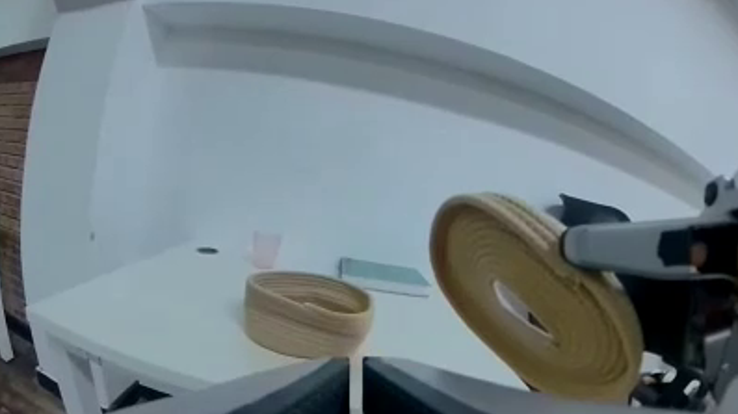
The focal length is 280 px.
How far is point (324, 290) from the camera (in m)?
0.485
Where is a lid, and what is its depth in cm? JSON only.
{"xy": [534, 296], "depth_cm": 18.5}
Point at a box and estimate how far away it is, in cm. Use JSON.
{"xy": [307, 312], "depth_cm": 36.9}
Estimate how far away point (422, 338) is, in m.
0.505
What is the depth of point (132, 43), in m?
0.647
